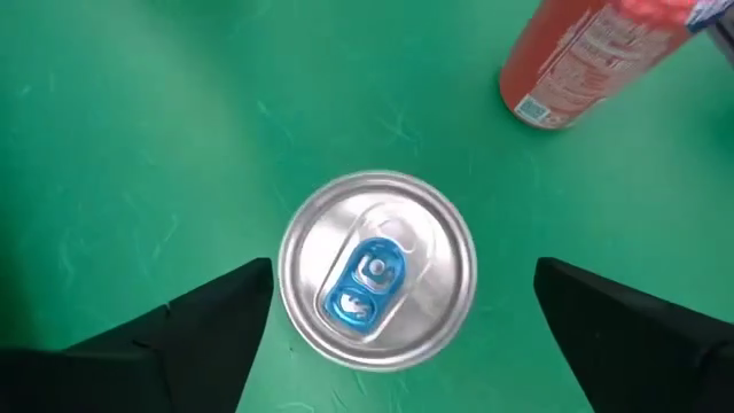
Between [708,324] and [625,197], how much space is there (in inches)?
7.96

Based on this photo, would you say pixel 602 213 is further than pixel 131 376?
Yes

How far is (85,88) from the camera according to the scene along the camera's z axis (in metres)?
0.239

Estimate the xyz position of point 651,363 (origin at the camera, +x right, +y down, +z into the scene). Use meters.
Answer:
(0.052, 0.028, 0.068)

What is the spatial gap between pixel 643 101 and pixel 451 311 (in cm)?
24.1

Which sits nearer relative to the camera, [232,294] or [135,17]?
[232,294]

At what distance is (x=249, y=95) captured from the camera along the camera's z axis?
0.241 metres

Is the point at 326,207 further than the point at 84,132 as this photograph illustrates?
No

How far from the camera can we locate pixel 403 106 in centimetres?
24.3

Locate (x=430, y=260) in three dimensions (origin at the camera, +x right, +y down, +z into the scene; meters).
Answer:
(0.016, 0.014, 0.102)

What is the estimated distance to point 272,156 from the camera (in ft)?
0.771

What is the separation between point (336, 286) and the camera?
0.331ft

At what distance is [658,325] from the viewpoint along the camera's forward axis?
0.066 meters

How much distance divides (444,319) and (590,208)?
0.596 ft

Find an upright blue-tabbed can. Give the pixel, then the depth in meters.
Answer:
[379,272], 0.102 meters

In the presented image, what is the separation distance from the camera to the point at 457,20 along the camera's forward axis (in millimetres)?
255

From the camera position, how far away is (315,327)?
0.331 feet

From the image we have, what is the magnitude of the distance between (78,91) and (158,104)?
5.3 centimetres
